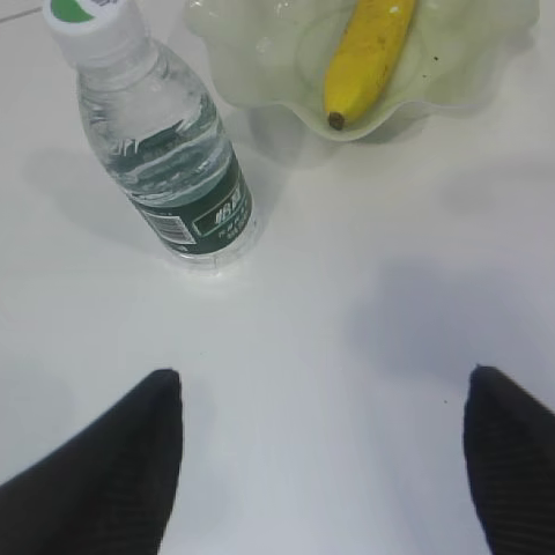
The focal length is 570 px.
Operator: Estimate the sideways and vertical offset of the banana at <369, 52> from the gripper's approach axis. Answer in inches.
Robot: Move the gripper 1.3 inches right and 2.6 inches up.
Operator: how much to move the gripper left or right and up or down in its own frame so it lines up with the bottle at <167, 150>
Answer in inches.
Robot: Aligning the claw with the bottle at <167, 150> in the tool frame takes 2.6 inches left and 1.1 inches up.
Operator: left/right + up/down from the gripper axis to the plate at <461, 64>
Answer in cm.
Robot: The sideways and vertical offset from the gripper's axis to the plate at <461, 64> is 9.5 centimetres right and 5.7 centimetres up.
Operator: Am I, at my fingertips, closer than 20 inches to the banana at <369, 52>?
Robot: Yes.
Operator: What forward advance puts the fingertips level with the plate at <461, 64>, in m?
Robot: About 0.302 metres along the axis.
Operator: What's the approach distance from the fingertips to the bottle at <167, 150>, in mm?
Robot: 145 millimetres or so.
